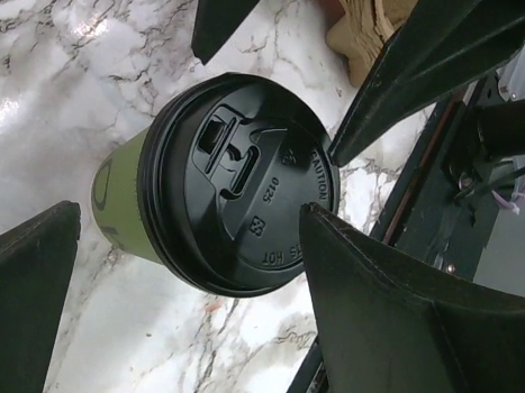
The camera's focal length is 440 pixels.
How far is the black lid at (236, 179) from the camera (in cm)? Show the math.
Physical span: about 8.4 cm
Opposite edges: (182, 277), (287, 90)
Apparent span = sqrt((287 - 182)^2 + (277 - 90)^2) = 214 px
Distance = focal length * physical span / apparent span = 440 * 8.4 / 214 = 17.3 cm
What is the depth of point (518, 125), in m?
0.473
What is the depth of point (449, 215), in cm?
46.6
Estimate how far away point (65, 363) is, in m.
0.235
